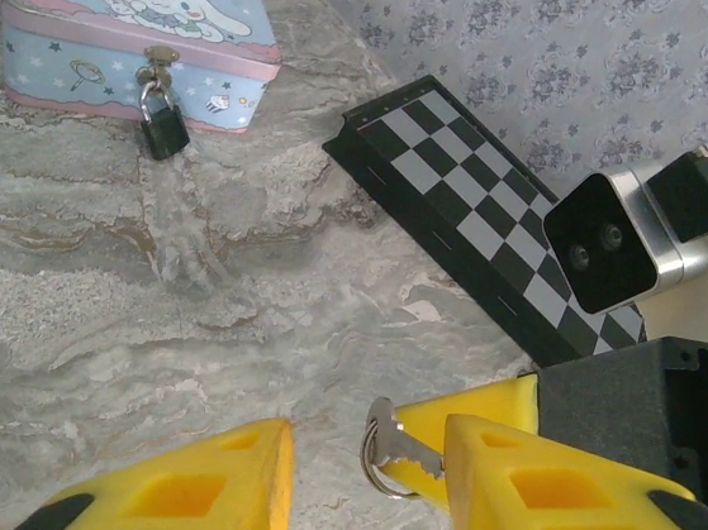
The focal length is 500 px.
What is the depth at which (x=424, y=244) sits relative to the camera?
0.445m

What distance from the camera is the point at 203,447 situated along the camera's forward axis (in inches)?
3.09

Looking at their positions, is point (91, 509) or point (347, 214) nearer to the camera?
point (91, 509)

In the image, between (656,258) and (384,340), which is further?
(384,340)

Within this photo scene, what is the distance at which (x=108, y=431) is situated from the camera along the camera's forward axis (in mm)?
251

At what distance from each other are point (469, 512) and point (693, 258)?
11.4cm

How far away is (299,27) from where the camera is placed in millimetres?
555

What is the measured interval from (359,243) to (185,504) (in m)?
0.343

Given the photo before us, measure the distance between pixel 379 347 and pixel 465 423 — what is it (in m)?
0.281

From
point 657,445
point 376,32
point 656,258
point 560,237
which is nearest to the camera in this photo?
point 657,445

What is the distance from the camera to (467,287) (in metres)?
0.441

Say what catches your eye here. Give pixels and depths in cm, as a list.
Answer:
- cartoon tin (137, 29): 31.0 cm
- marble-look table (137, 283): 30.0 cm

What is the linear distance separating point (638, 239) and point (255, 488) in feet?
0.442

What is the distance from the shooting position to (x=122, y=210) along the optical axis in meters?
0.321

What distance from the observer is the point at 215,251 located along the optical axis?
0.340 meters

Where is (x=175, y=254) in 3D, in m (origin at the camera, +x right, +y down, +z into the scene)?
(-0.116, -0.007, 0.323)

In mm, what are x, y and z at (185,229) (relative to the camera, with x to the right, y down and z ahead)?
(-114, -24, 337)

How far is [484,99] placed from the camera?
63.0 centimetres
